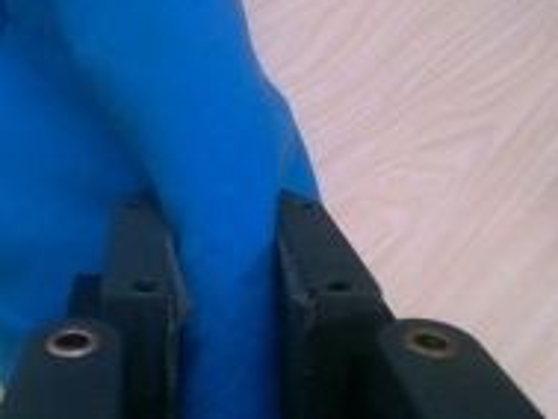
**Guess how far point x=264, y=249 is from the lens.
[A] 94 millimeters
[B] 179 millimeters**
[A]

**From this vantage point, how far off is point x=503, y=340?
[A] 237 millimeters
[B] 376 millimeters**
[B]

**how far away is point x=503, y=340 from point x=90, y=388
[A] 348 millimeters
[B] 579 millimeters**
[A]

**I wonder if point x=370, y=137 is further away from the camera than point x=90, y=388.
[A] No
[B] Yes**
[B]

**Judge whether point x=28, y=388 lies more than 100 millimeters away from the camera.
[A] Yes
[B] No**
[B]

**What distance separates point x=181, y=166 from the camera?
[A] 417 millimeters
[B] 892 millimeters
[C] 91 millimeters
[D] 195 millimeters**
[C]

